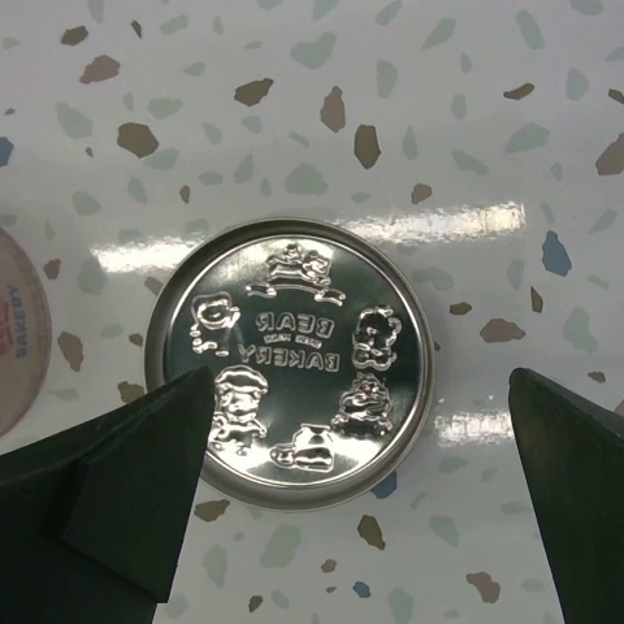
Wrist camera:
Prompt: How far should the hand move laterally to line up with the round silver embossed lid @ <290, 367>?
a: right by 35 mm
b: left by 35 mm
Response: b: left by 35 mm

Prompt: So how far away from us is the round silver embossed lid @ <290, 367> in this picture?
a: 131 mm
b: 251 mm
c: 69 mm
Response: b: 251 mm

